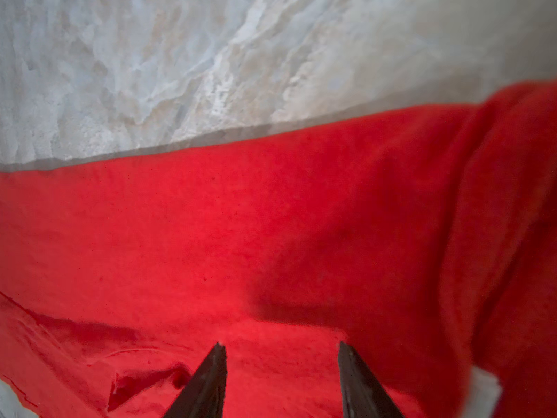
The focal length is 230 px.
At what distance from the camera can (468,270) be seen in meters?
0.074

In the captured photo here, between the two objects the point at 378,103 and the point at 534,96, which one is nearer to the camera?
the point at 534,96

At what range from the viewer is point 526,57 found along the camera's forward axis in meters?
0.067

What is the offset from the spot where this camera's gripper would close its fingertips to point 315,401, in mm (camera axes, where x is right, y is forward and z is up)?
(17, 17, -32)

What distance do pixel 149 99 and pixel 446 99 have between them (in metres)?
0.150

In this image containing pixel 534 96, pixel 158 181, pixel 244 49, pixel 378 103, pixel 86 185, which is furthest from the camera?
pixel 86 185

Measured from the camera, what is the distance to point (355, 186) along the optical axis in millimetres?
90

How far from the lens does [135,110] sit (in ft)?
0.496

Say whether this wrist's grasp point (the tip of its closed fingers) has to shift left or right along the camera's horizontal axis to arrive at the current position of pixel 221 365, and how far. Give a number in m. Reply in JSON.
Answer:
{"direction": "left", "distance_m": 0.021}

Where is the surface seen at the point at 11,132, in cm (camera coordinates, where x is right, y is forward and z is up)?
(-27.0, 24.7, 7.3)

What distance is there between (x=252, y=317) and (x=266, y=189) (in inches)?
2.40

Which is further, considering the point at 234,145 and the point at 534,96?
the point at 234,145

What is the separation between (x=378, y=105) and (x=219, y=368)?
103mm

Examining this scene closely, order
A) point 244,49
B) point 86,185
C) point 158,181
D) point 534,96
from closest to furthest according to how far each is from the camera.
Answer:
point 534,96, point 244,49, point 158,181, point 86,185

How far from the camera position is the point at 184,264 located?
0.137 meters

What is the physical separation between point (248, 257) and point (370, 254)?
0.058 metres

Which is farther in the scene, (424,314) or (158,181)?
(158,181)

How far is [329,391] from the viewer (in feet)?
0.342

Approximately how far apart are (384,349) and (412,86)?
9.2 centimetres

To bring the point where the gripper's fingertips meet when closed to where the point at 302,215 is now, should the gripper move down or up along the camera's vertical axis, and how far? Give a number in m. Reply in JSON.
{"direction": "up", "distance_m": 0.053}

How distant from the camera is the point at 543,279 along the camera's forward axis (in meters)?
0.067

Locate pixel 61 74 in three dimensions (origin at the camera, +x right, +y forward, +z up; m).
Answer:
(-0.166, 0.188, 0.096)

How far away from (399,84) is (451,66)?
1.5 cm

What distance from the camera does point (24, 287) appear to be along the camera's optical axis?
0.848ft

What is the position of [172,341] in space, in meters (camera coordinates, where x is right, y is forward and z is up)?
(-0.070, 0.152, -0.082)

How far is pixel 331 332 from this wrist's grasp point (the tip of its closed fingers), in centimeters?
2.4

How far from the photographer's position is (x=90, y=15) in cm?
16.1
